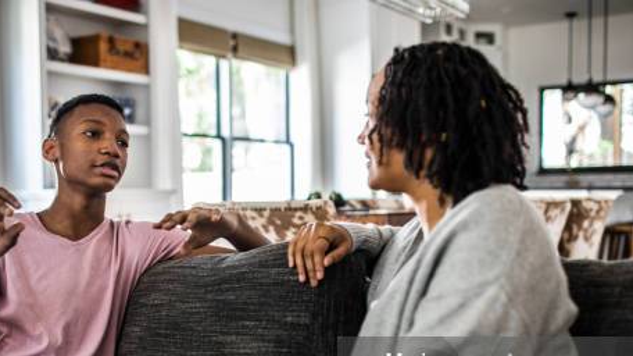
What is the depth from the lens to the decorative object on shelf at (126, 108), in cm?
589.1
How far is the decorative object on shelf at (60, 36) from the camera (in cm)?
530.9
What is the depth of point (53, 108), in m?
5.266
